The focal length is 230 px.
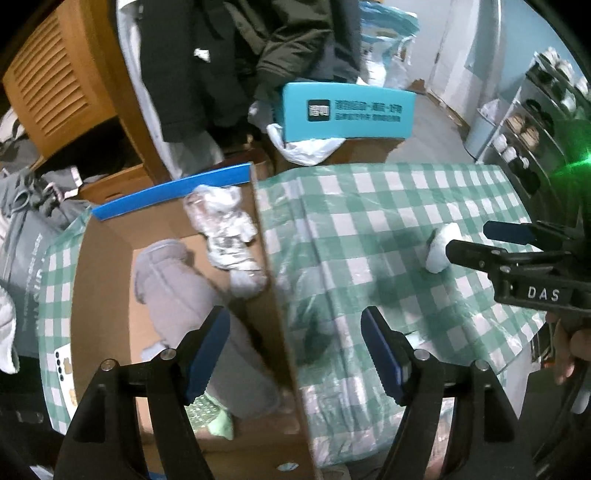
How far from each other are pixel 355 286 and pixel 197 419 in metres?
0.248

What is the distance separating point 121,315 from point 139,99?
0.523 m

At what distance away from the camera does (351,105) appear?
41.8cm

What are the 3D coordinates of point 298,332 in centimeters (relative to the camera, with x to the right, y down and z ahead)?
(0.5, 9.6, 24.6)

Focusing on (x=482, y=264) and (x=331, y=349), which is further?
(x=331, y=349)

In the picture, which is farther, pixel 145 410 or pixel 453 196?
pixel 453 196

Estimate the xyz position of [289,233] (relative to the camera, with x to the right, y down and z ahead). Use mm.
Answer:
(-6, -20, 298)

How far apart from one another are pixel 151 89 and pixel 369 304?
0.578 meters

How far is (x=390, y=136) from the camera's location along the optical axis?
0.492 metres

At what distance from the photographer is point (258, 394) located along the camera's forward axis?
0.158 meters

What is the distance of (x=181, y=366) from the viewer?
0.217 feet

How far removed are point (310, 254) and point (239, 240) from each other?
8.8 centimetres

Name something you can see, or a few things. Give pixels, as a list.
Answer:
- cardboard box (275,321)

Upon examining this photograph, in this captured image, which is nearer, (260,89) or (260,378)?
(260,378)

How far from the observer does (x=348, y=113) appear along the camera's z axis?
431mm

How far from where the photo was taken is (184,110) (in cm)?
38.2

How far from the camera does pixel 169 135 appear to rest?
41.4 centimetres

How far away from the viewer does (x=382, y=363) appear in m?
0.078
